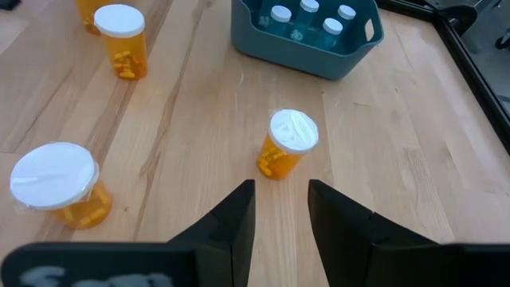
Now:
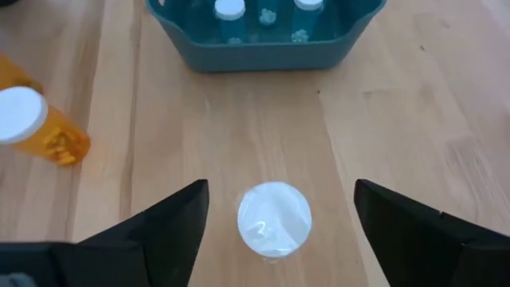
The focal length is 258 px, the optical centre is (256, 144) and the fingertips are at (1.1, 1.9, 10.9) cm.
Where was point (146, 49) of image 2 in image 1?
[203, 26]
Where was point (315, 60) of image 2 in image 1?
[325, 69]
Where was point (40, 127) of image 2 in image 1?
[131, 37]
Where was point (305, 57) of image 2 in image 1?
[320, 63]
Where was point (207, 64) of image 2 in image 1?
[251, 47]
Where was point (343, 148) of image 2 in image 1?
[335, 135]
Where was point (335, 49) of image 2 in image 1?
[341, 64]
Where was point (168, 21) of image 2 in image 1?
[241, 1]
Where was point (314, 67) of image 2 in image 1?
[323, 76]
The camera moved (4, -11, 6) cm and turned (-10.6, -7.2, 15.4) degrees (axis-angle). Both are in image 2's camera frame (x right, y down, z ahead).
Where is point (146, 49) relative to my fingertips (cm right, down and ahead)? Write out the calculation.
Same point in image 1: (203, 26)
Lens distortion: small
Without the rotation = (203, 26) rotated by (10.6, 7.2, -15.4) degrees = (194, -17)
Disparity in y = -17 - 49 = -66 px
Pixels from centre = -17 - 144 = -161 px
Depth = (focal length * move down - pixels from centre * move ahead) / disparity = (258 * (-11) - (-161) * 6) / (-66) = (-2838 - (-966)) / (-66) = -1872 / (-66) = 28.4 cm
Right of the camera ≈ -12.2 cm
Down from the camera ≈ -10.6 cm
Offset = (right, down, depth) - fingertips = (-12.2, -10.6, 28.4) - (1.1, 1.9, 10.9) = (-13.3, -12.5, 17.5) cm
Is that point where the fingertips would close? no
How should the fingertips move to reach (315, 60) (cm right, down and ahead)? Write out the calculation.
Same point in image 1: (325, 69)
Lens distortion: small
Without the rotation = (325, 69) rotated by (10.6, 7.2, -15.4) degrees = (336, -13)
Disparity in y = -13 - 60 = -73 px
Pixels from centre = -13 - 144 = -157 px
Depth = (focal length * move down - pixels from centre * move ahead) / disparity = (258 * (-11) - (-157) * 6) / (-73) = (-2838 - (-942)) / (-73) = -1896 / (-73) = 26.0 cm
Right of the camera = (x - centre x) * depth / focal length = (315 - 256) * 26.0 / 258 = 5.9 cm
Down from the camera = (y - centre y) * depth / focal length = (60 - 144) * 26.0 / 258 = -8.5 cm
Offset = (right, down, depth) - fingertips = (5.9, -8.5, 26.0) - (1.1, 1.9, 10.9) = (4.8, -10.4, 15.1) cm
Is that point where the fingertips would close? no
